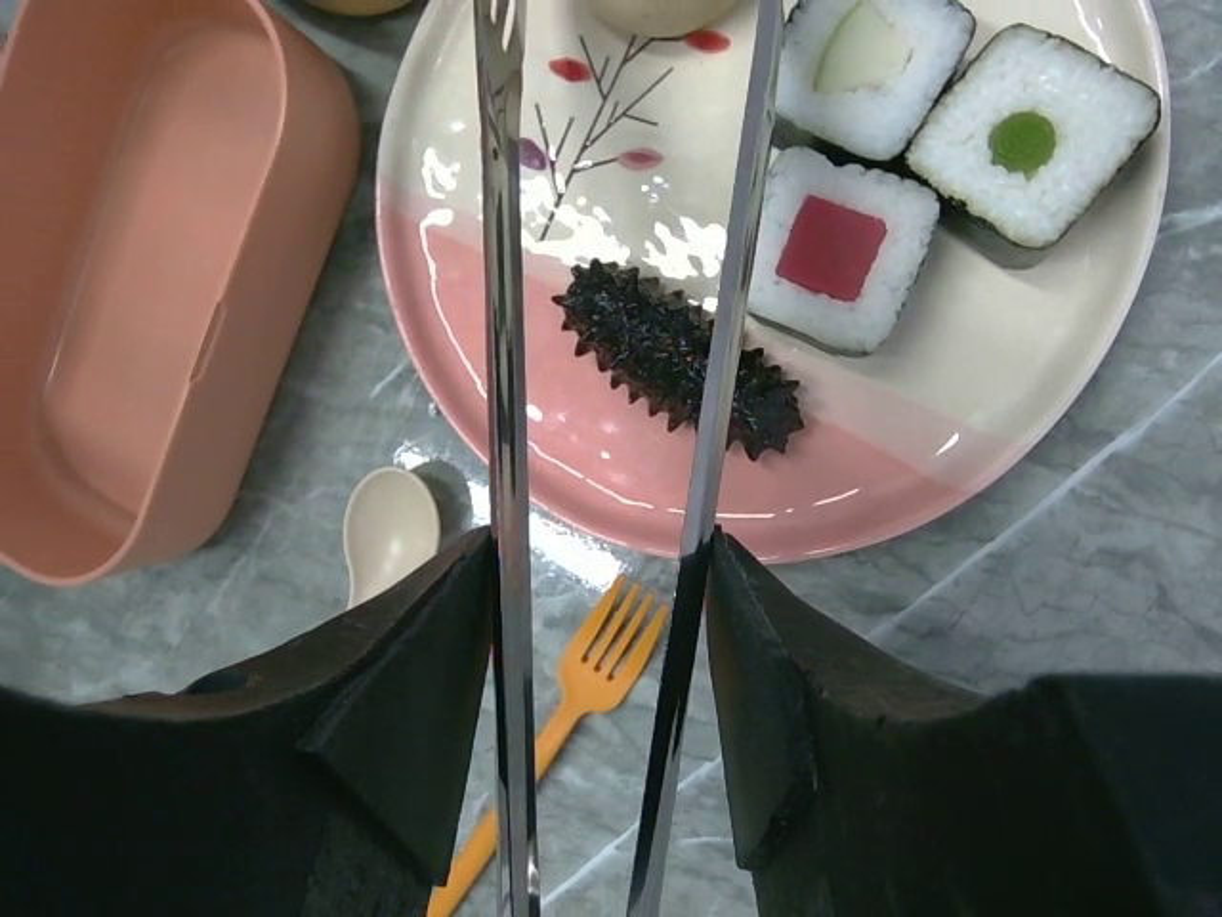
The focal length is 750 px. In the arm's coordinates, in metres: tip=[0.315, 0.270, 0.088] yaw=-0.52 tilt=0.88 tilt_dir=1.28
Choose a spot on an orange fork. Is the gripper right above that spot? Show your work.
Orange fork: pixel (604, 660)
Where the gripper would land: (673, 511)
Gap right in the image ≈ -0.024 m
Gap up in the image ≈ -0.047 m
Image right, in the arm's axes = (cos(yaw), sin(yaw)) = (cos(-0.52), sin(-0.52)) = (0.868, -0.497)
Image up, in the arm's axes = (-sin(yaw), cos(yaw)) = (0.497, 0.868)
Move = gap right * image right + gap up * image up = -0.024 * (0.868, -0.497) + (-0.047) * (0.497, 0.868) = (-0.044, -0.029) m
New position = tip + move = (0.315, 0.270) + (-0.044, -0.029) = (0.271, 0.241) m
Length of the move = sqrt((-0.044)^2 + (-0.029)^2) = 0.053 m
Lined up (within 0.02 m)? 0.053 >= 0.02, so no
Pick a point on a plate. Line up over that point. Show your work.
Plate: pixel (913, 425)
Where the gripper would land: (673, 511)
Gap right in the image ≈ 0.064 m
Gap up in the image ≈ 0.024 m
Image right, in the arm's axes = (cos(yaw), sin(yaw)) = (cos(-0.52), sin(-0.52)) = (0.868, -0.497)
Image up, in the arm's axes = (-sin(yaw), cos(yaw)) = (0.497, 0.868)
Move = gap right * image right + gap up * image up = 0.064 * (0.868, -0.497) + 0.024 * (0.497, 0.868) = (0.067, -0.011) m
New position = tip + move = (0.315, 0.270) + (0.067, -0.011) = (0.382, 0.259) m
Length of the move = sqrt(0.067^2 + (-0.011)^2) = 0.068 m
Lined up before moving (within 0.02 m)? 0.068 >= 0.02, so no
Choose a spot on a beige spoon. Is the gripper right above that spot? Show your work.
Beige spoon: pixel (392, 524)
Where the gripper would land: (673, 511)
Gap right in the image ≈ -0.090 m
Gap up in the image ≈ -0.006 m
Image right, in the arm's axes = (cos(yaw), sin(yaw)) = (cos(-0.52), sin(-0.52)) = (0.868, -0.497)
Image up, in the arm's axes = (-sin(yaw), cos(yaw)) = (0.497, 0.868)
Move = gap right * image right + gap up * image up = -0.090 * (0.868, -0.497) + (-0.006) * (0.497, 0.868) = (-0.081, 0.040) m
New position = tip + move = (0.315, 0.270) + (-0.081, 0.040) = (0.234, 0.310) m
Length of the move = sqrt((-0.081)^2 + 0.040^2) = 0.090 m
Lined up (within 0.02 m)? 0.090 >= 0.02, so no
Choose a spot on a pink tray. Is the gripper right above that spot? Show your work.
Pink tray: pixel (180, 138)
Where the gripper would land: (673, 511)
Gap right in the image ≈ -0.173 m
Gap up in the image ≈ 0.125 m
Image right, in the arm's axes = (cos(yaw), sin(yaw)) = (cos(-0.52), sin(-0.52)) = (0.868, -0.497)
Image up, in the arm's axes = (-sin(yaw), cos(yaw)) = (0.497, 0.868)
Move = gap right * image right + gap up * image up = -0.173 * (0.868, -0.497) + 0.125 * (0.497, 0.868) = (-0.088, 0.194) m
New position = tip + move = (0.315, 0.270) + (-0.088, 0.194) = (0.227, 0.464) m
Length of the move = sqrt((-0.088)^2 + 0.194^2) = 0.213 m
Lined up (within 0.02 m)? 0.213 >= 0.02, so no
